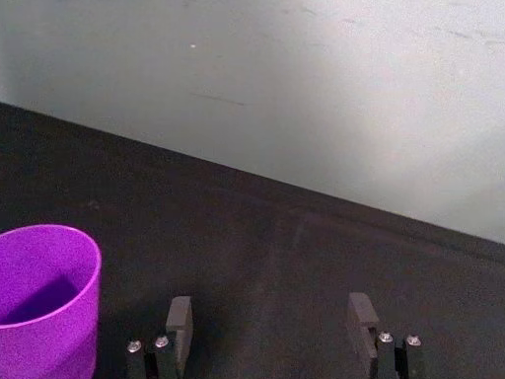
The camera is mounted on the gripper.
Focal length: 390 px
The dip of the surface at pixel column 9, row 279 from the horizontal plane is 80°.
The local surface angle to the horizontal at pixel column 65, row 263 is 84°.
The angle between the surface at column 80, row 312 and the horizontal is 85°.
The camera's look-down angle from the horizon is 38°.
